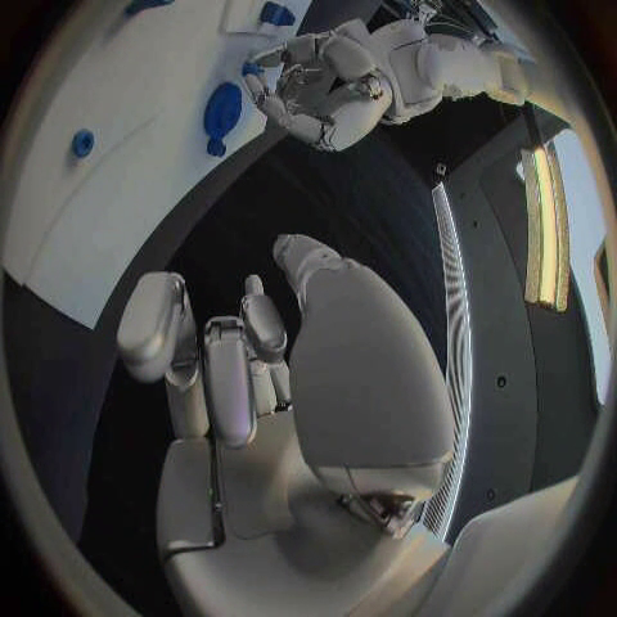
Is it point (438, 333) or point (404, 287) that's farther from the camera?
Point (438, 333)

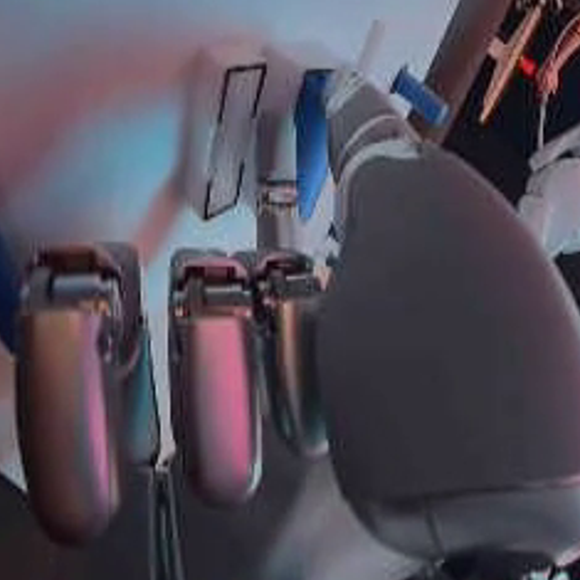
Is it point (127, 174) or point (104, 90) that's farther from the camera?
Point (127, 174)

